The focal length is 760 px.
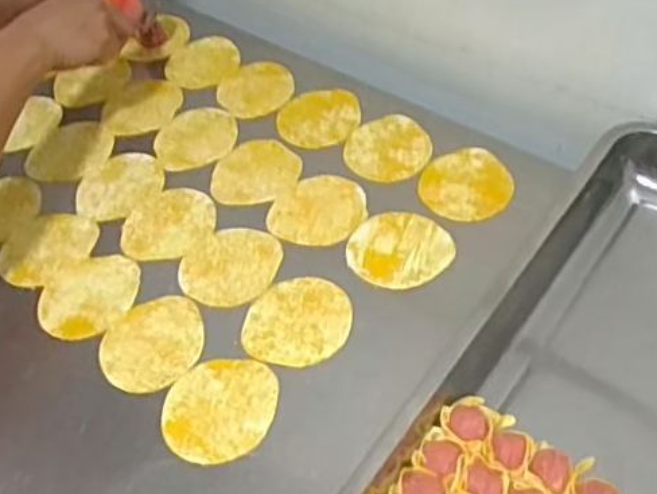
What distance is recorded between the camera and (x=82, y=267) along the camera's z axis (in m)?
0.667

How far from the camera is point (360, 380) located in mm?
571

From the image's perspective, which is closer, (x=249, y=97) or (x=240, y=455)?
(x=240, y=455)

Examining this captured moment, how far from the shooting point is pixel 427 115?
0.802 m

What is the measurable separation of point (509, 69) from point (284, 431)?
39.5cm

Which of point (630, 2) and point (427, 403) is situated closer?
point (427, 403)

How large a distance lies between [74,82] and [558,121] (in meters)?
0.496

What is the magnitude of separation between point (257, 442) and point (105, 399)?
122 millimetres

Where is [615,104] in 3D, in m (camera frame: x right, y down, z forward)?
(0.254, -0.126, 0.670)

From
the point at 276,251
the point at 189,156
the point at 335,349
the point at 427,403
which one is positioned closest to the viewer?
the point at 427,403

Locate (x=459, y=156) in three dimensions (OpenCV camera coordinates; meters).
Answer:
(0.123, -0.084, 0.710)

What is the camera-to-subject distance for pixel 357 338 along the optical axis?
0.598 metres

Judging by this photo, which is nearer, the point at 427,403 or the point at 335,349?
the point at 427,403

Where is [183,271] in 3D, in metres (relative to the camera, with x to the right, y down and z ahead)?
(-0.124, 0.021, 0.651)

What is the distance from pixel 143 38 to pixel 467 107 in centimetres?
36.1

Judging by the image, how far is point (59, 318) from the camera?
25.02 inches

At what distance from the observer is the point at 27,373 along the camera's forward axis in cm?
60.5

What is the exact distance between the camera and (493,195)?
680mm

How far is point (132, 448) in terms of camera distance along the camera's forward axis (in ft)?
1.816

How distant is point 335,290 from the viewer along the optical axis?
24.66 inches

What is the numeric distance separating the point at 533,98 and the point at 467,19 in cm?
9.7

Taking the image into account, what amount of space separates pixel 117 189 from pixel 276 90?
0.194m

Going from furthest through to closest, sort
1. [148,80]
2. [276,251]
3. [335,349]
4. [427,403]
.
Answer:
[148,80] > [276,251] > [335,349] > [427,403]
